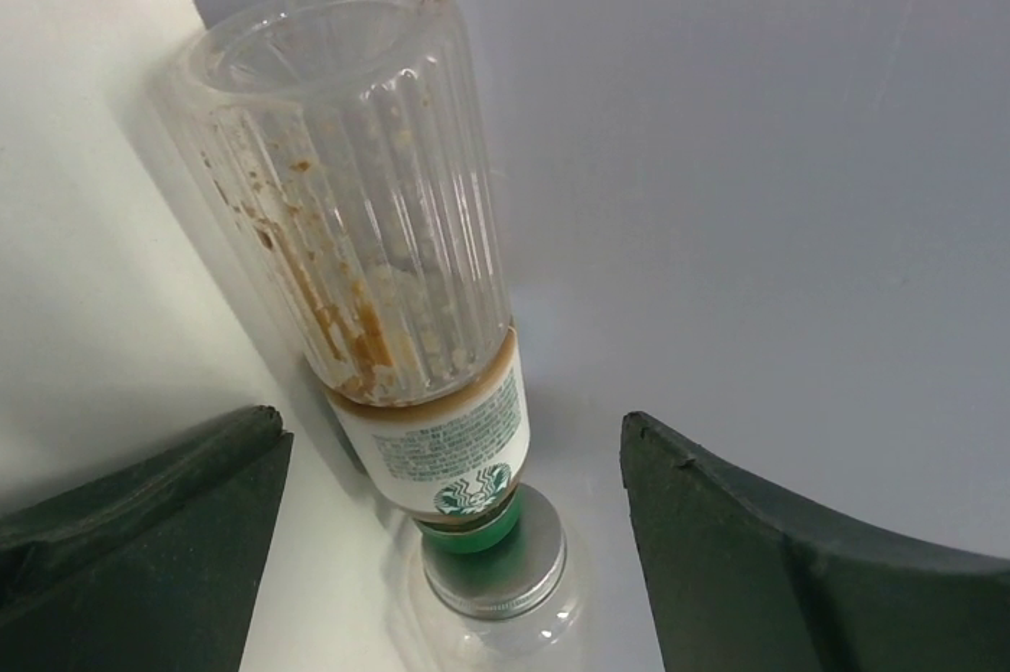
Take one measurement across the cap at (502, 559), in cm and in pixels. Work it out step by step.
Physical span: about 5.0 cm
Opposite edges: (437, 595), (561, 528)
Apparent span = sqrt((561 - 437)^2 + (595 - 528)^2) = 141 px
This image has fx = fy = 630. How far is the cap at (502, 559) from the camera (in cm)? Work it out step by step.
Depth = focal length * physical span / apparent span = 630 * 5.0 / 141 = 22.3 cm
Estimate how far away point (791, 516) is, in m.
0.083
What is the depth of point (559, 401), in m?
0.199
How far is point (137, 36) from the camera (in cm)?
10.0
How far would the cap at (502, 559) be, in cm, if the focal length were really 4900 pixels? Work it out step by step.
Depth = focal length * physical span / apparent span = 4900 * 5.0 / 141 = 173.8 cm
